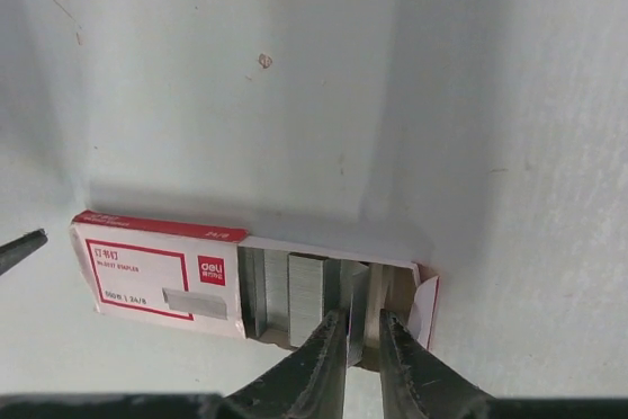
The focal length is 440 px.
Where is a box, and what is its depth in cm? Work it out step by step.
Pixel: (208, 278)
Edges: (77, 253), (432, 323)
Apparent size = sqrt((432 - 77)^2 + (323 - 253)^2) = 362 px
True size ≈ 12.8 cm
Depth = focal length * true size / apparent size = 440 * 12.8 / 362 = 15.6 cm
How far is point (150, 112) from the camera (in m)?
0.14
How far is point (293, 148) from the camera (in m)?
0.13
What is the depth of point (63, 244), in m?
0.17
